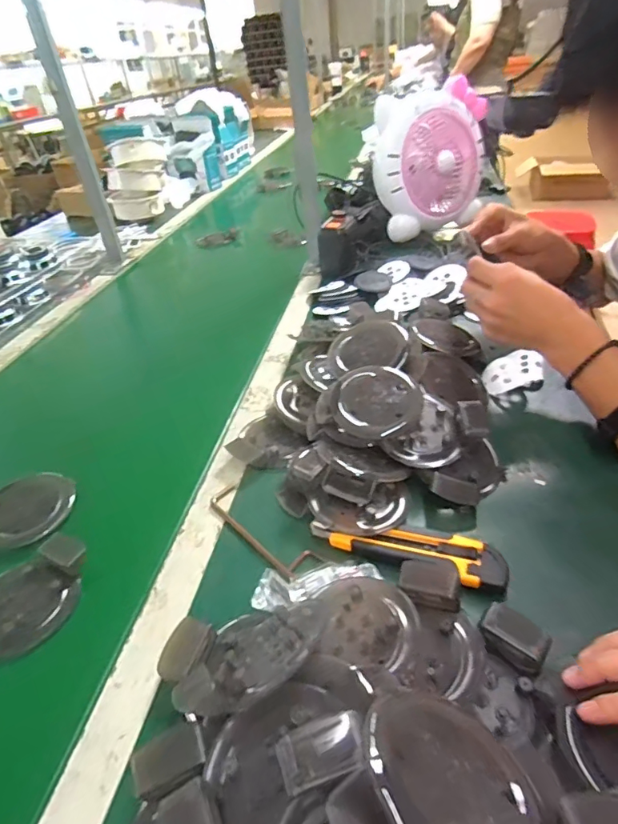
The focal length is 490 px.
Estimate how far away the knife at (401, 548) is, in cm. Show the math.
Opposite edges: (312, 521), (509, 580)
Real size across the line of sight ≈ 16.9 cm
Apparent size = √((509 - 312)² + (580 - 521)²) = 206 px
Depth = focal length × real size / apparent size = 490 × 16.9 / 206 = 40.2 cm
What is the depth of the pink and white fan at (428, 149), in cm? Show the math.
Opposite edges: (428, 89), (428, 232)
Real size across the line of sight ≈ 28.6 cm
Apparent size = 232 - 89 = 143 px
Depth = focal length × real size / apparent size = 490 × 28.6 / 143 = 98.0 cm
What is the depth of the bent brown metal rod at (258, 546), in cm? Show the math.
Opposite edges: (217, 493), (301, 566)
Real size across the line of sight ≈ 10.0 cm
Apparent size = √((301 - 217)² + (566 - 493)²) = 111 px
Depth = focal length × real size / apparent size = 490 × 10.0 / 111 = 44.1 cm
